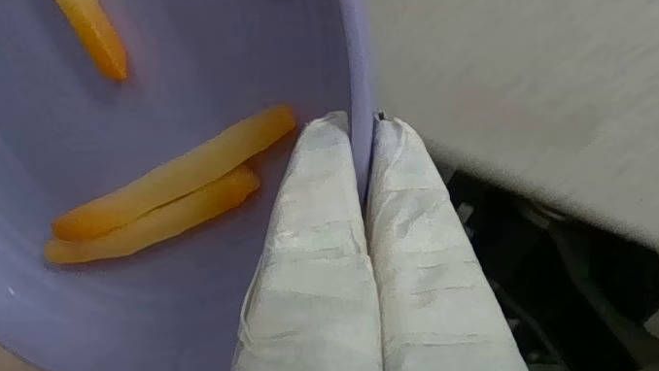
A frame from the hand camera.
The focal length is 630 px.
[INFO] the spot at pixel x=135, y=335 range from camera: 0.194 metres
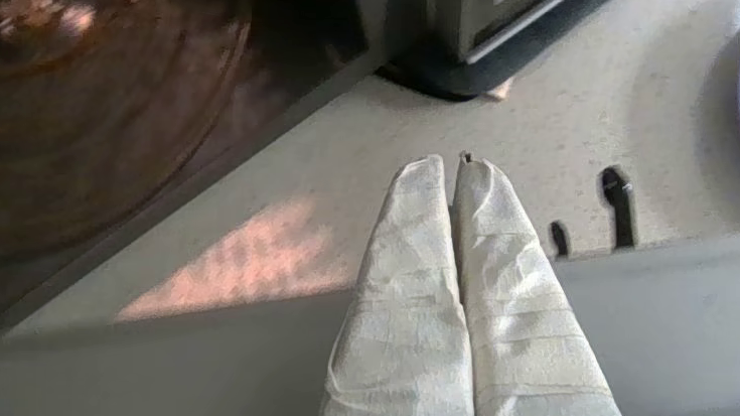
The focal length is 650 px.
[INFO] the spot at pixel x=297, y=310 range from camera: 0.121 metres
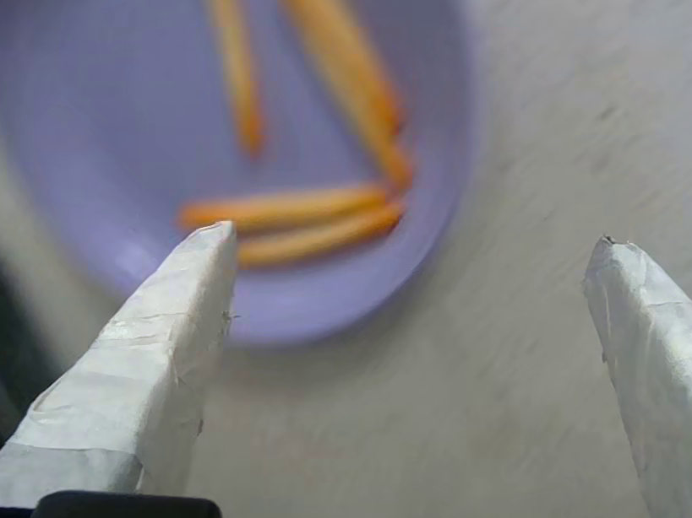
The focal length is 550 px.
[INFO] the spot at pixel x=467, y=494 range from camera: 0.271 metres
